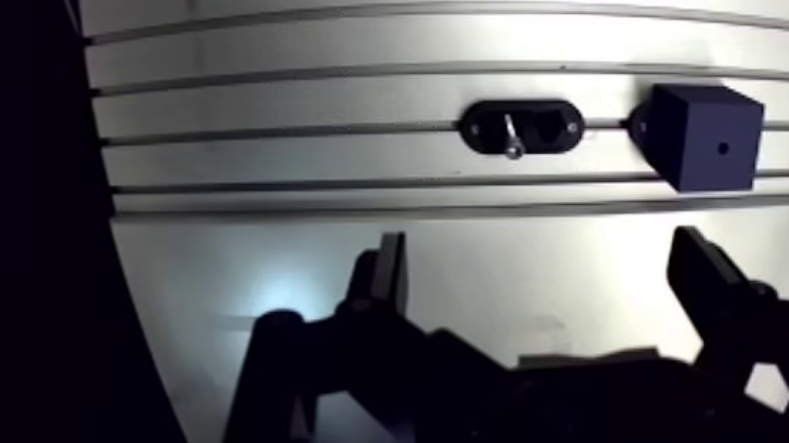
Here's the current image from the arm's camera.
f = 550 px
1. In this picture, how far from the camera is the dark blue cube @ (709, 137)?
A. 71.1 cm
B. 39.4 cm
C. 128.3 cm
B. 39.4 cm
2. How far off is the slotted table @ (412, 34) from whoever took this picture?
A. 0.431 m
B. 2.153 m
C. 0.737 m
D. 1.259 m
A. 0.431 m
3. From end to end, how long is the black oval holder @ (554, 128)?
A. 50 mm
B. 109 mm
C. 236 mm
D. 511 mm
B. 109 mm
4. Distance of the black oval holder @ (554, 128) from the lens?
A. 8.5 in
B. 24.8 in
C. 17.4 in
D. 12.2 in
C. 17.4 in
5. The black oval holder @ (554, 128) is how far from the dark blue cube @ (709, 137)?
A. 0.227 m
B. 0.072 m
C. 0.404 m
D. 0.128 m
D. 0.128 m
